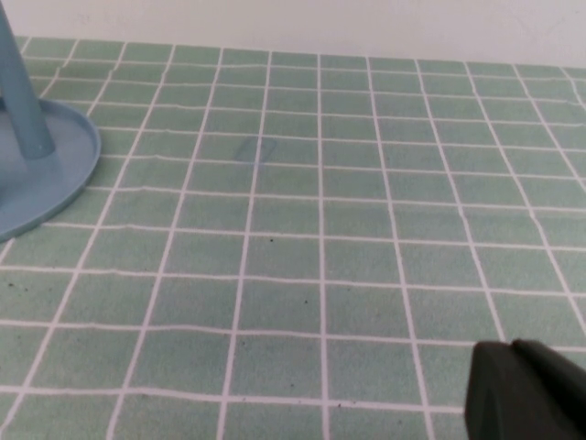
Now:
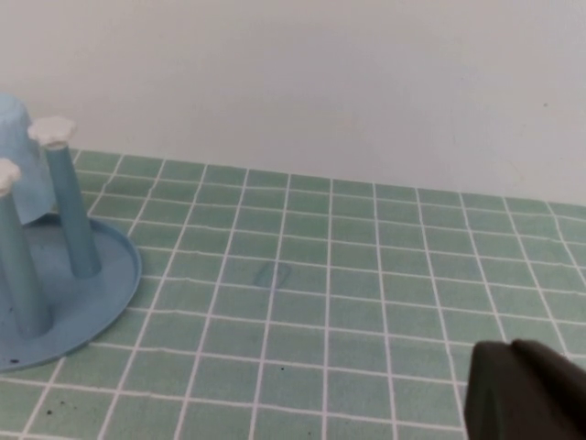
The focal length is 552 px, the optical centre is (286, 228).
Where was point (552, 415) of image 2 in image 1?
on the gripper
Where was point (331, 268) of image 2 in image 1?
[323, 140]
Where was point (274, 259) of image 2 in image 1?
[256, 134]
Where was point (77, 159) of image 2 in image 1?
[27, 46]
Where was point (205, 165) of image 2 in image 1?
[173, 46]
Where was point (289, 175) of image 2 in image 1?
[270, 52]
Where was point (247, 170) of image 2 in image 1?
[222, 49]
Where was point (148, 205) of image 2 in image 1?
[109, 87]
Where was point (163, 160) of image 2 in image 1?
[124, 43]
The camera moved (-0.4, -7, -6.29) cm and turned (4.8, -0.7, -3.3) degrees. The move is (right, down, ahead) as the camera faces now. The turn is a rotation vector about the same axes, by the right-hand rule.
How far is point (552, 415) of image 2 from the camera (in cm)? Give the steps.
Same point in image 1: it moves with the camera, so can't triangulate
Depth ≈ 8.5 cm
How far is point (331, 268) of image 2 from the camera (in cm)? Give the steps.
Same point in image 1: (323, 140)
Lens distortion: small
Corrected for the turn = (323, 140) rotated by (-4.8, 0.7, 3.3) degrees = (333, 189)
Parallax in y = 189 - 268 = -79 px
Pixels from centre = 189 - 228 = -39 px
Depth = (focal length · move down - pixels from centre · move ahead) / parallax = (552 · (-7) - (-39) · (-6.29)) / (-79) = (-3864 - 245.31) / (-79) = -4109.31 / (-79) = 52.0 cm
